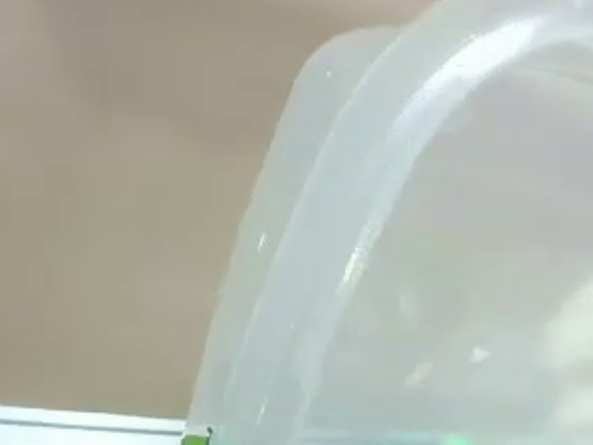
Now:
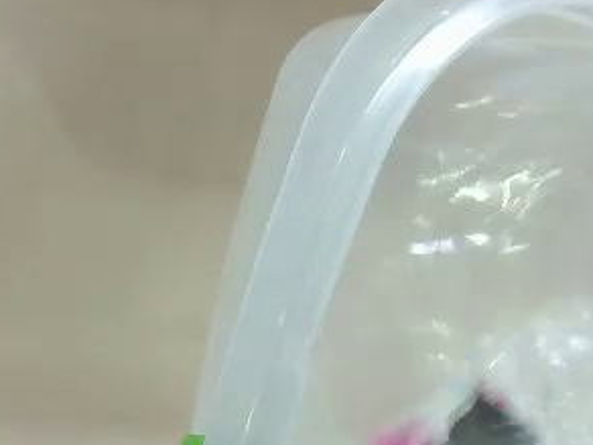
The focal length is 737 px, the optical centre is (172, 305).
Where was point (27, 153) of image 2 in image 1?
out of view
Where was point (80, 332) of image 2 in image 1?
out of view
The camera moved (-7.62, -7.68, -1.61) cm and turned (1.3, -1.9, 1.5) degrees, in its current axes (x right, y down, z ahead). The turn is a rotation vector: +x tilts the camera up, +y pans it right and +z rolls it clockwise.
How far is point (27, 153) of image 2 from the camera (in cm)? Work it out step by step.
In image 1: out of view, so can't triangulate
Estimated depth ≈ 29.2 cm
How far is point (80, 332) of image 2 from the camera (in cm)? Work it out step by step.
In image 1: out of view, so can't triangulate
Estimated depth ≈ 33.2 cm
